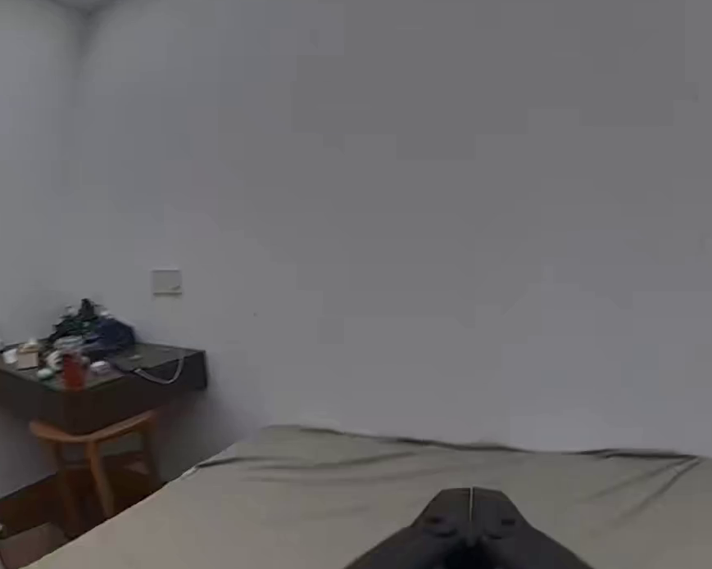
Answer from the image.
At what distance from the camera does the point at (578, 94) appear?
The distance from the camera to the point at (578, 94) comes out to 1.12 m.

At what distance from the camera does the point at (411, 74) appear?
The distance from the camera to the point at (411, 74) comes out to 1.32 m.

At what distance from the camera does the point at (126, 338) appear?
The distance from the camera to the point at (126, 338) comes out to 1.78 m.

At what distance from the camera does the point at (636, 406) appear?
The distance from the camera to the point at (636, 406) comes out to 1.10 m.

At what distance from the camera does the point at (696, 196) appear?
The distance from the camera to the point at (696, 196) comes out to 1.00 m.

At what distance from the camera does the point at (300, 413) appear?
The distance from the camera to the point at (300, 413) comes out to 1.55 m.

